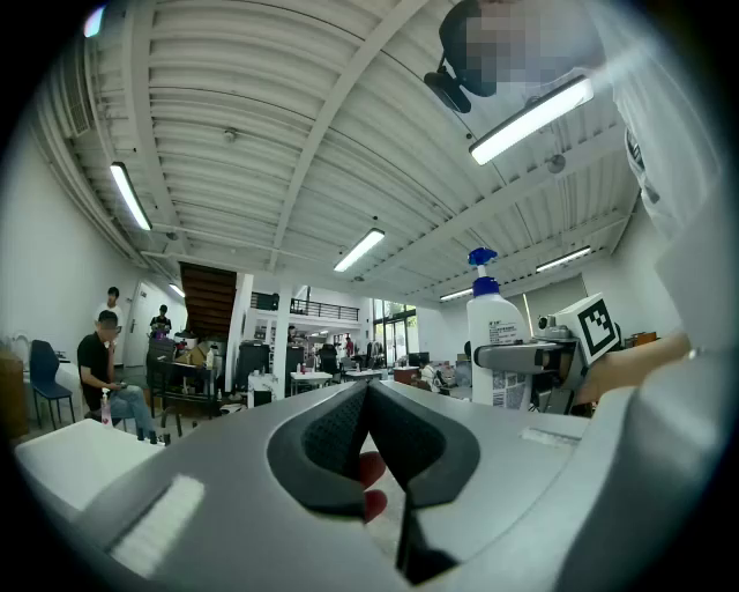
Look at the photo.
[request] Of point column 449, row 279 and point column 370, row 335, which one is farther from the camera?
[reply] point column 370, row 335
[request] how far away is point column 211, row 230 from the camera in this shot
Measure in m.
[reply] 2.10
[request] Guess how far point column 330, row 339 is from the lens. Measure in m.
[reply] 5.49
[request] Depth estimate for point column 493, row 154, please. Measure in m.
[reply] 0.94
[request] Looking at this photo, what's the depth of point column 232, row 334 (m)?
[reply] 2.72
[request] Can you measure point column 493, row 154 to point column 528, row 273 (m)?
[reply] 4.30
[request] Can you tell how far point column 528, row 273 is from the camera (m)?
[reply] 3.68
